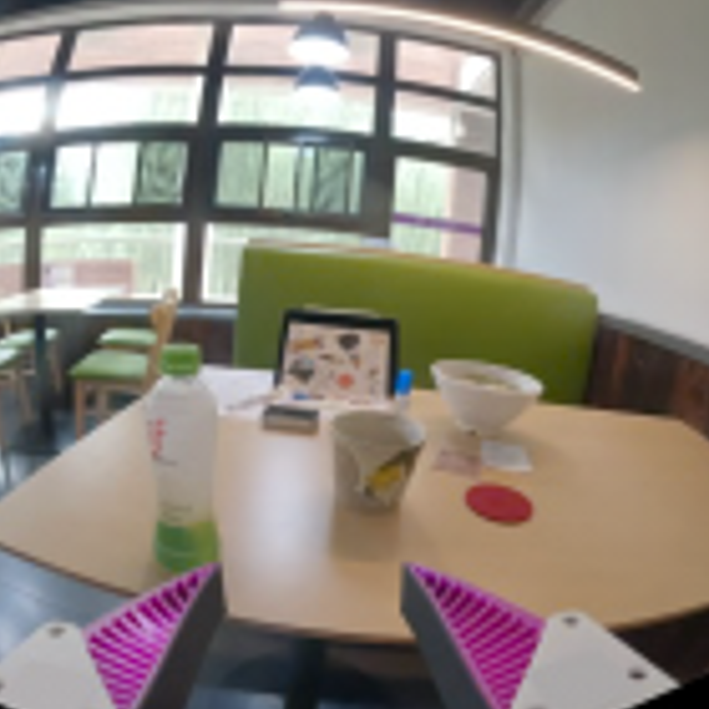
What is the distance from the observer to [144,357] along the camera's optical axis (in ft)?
7.138

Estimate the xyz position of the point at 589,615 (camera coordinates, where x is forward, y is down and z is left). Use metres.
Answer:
(0.292, 0.216, -0.211)

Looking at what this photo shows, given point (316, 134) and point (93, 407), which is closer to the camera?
point (93, 407)

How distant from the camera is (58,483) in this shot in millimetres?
407

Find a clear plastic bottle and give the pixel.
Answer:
[184,463]

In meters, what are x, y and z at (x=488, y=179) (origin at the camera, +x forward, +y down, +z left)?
(3.261, -1.418, -1.089)

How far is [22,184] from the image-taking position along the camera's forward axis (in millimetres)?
2562

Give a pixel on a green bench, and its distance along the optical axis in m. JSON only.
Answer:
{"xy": [438, 311], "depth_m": 1.436}

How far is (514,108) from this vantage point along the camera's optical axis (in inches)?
112.15

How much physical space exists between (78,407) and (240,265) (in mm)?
1232

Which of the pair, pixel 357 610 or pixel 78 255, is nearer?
pixel 357 610

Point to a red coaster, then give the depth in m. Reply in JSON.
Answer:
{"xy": [503, 503], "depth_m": 0.485}

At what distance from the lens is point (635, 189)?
153.6 centimetres

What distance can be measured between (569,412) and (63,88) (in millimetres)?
3927

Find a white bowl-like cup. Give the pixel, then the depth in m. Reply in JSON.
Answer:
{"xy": [488, 402], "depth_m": 0.663}

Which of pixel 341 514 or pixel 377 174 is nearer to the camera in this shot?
pixel 341 514

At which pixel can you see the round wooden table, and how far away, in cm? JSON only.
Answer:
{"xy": [514, 539], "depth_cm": 41.4}

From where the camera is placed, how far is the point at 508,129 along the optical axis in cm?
293.6

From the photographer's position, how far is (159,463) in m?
0.313

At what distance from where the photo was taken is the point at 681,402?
97.3cm

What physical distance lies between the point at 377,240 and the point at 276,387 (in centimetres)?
264.9

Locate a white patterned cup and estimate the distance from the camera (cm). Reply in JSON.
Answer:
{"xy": [372, 453], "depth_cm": 42.9}

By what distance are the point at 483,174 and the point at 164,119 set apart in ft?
8.278
